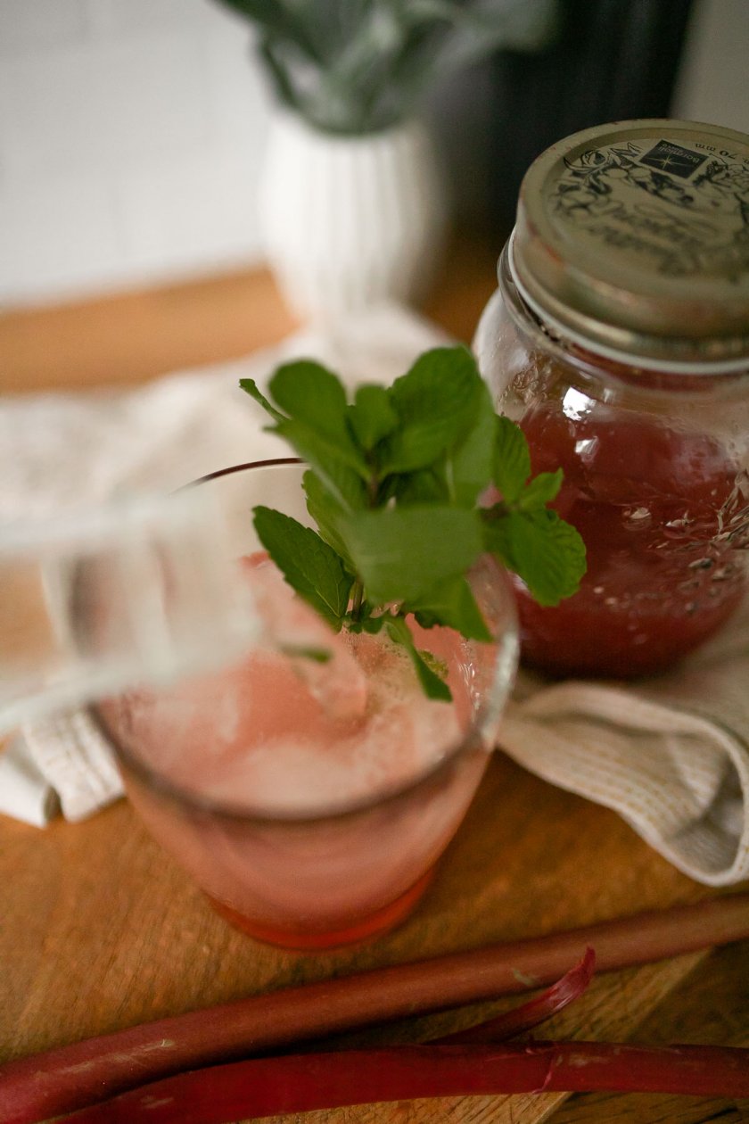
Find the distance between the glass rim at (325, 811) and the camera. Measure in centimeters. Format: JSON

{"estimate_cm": 31.4}

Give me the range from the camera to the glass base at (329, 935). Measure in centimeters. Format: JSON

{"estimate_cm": 37.6}

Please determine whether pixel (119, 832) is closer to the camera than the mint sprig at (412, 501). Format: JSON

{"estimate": false}

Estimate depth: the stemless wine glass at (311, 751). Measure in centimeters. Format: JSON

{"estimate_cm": 35.0}

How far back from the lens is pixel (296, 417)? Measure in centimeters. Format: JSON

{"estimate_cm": 30.4}

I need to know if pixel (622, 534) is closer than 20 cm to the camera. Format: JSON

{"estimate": false}

